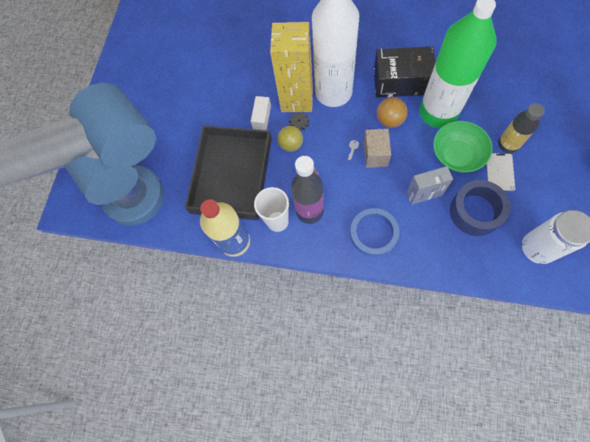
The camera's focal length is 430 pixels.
Tell me the distance from the viewpoint to the box at <403, 71>. Answer in centimetres. Number only. -> 94.9
I'd like the distance from the camera to the point at <531, 46>. Answer in centimetres. Number only. -> 102.8
What's the distance from my viewpoint to the point at <375, 205>? Answer in centimetres. Number only. -> 92.9
Please tell me the depth of the point at <148, 139> as seen from the camera. Answer in centimetres. Number only. -> 76.8
What's the camera depth reading for the point at <391, 124>? Answer in centimetres. Number only. -> 94.8
what is distance of the point at <400, 76> to the camera
Answer in centimetres. Number only. -> 94.5
Tell me how far into the scene the point at <545, 46> sits, measured from the camera. Answer in centimetres. Number only. -> 102.5
How much distance separates the camera from the point at <453, 128>? Answer in centimetres. Number only. -> 94.7
